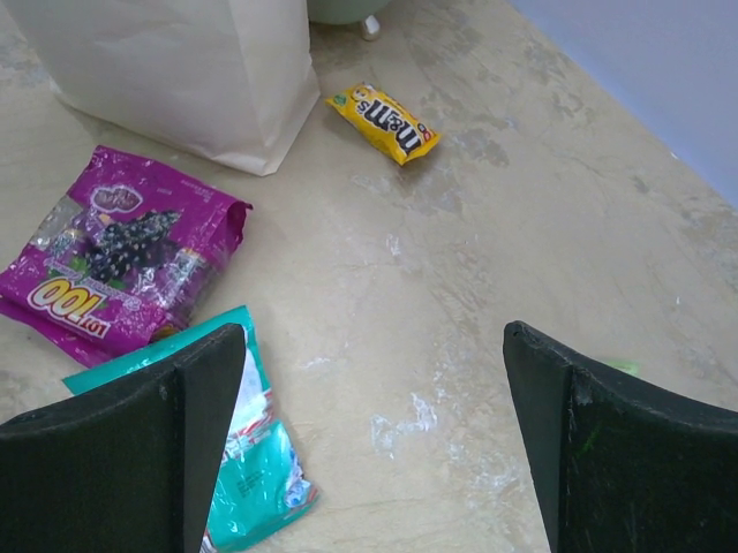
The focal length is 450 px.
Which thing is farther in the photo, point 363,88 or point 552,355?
point 363,88

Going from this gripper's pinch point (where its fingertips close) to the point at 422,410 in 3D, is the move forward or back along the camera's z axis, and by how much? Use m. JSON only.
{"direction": "forward", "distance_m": 0.232}

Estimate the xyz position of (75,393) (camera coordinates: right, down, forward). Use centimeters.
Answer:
(-21.7, 8.0, 32.2)

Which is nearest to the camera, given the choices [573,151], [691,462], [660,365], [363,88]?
[691,462]

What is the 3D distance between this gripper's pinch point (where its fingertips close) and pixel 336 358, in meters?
0.251

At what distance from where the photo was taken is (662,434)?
67 mm

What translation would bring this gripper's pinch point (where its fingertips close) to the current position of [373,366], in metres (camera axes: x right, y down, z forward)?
(-0.002, 0.057, 0.243)

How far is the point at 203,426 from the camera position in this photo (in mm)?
114

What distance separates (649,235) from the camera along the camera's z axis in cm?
47.0

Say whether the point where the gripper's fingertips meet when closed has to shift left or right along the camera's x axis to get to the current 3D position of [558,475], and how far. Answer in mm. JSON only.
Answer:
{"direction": "right", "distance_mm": 44}

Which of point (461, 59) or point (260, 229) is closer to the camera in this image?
point (260, 229)

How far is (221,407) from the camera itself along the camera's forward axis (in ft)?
0.415

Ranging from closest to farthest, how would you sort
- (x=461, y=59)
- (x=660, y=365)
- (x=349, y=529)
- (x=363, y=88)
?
(x=349, y=529) → (x=660, y=365) → (x=363, y=88) → (x=461, y=59)

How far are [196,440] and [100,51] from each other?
1.196 ft

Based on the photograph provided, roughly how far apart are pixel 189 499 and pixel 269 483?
0.242 m

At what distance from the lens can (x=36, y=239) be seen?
1.186 ft

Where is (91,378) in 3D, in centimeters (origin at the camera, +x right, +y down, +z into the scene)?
(-20.6, 6.9, 32.4)

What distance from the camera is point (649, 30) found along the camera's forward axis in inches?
19.31

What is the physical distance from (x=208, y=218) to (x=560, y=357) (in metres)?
0.323

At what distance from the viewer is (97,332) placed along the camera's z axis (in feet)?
1.089

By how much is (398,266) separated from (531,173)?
18.8 centimetres

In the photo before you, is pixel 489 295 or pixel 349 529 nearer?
pixel 349 529

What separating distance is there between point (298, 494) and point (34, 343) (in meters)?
0.258

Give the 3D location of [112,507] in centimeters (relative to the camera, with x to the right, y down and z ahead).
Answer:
(-4.4, 3.8, 7.5)

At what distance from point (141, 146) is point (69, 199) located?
4.52 inches

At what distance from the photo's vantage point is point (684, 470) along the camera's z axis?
0.204 ft

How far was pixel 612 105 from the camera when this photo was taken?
0.540 metres
